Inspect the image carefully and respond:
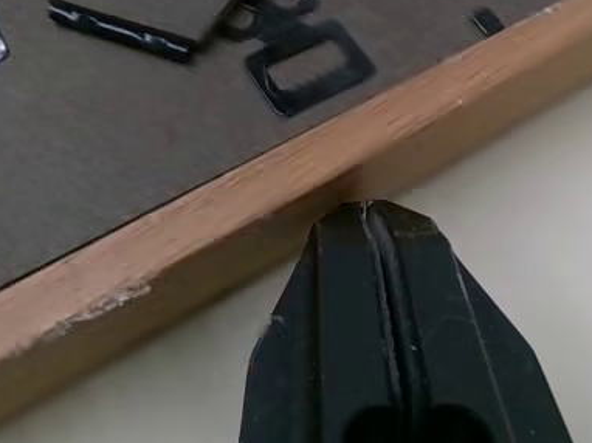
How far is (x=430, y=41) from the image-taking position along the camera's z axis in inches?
4.26

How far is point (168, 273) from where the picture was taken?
0.089 m

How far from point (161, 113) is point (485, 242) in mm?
65

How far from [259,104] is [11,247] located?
44 mm

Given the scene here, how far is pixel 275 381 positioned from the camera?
0.064m

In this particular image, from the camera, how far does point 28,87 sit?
0.103 m

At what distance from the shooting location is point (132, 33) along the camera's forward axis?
105 mm

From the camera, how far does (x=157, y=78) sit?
0.104 metres

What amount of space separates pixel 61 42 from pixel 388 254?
2.80 inches

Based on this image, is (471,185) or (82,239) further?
(471,185)

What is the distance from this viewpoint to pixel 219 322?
0.362 ft

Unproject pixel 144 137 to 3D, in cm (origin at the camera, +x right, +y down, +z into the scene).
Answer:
(-2.4, -1.4, 9.8)

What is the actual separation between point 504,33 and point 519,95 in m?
0.013

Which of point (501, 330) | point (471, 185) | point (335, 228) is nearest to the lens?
point (501, 330)

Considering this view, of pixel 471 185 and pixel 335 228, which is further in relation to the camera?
pixel 471 185

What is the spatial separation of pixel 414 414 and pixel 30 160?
70mm

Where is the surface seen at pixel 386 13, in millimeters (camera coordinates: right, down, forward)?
(17, -39, 111)

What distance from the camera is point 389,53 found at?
107mm

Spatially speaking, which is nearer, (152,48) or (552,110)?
(152,48)

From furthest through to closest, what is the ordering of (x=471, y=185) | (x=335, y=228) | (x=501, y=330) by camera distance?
(x=471, y=185)
(x=335, y=228)
(x=501, y=330)

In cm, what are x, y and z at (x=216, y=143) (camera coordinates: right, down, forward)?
(-1.3, -1.3, 9.8)

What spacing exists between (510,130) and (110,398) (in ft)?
0.308

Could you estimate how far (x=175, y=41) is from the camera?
104 millimetres
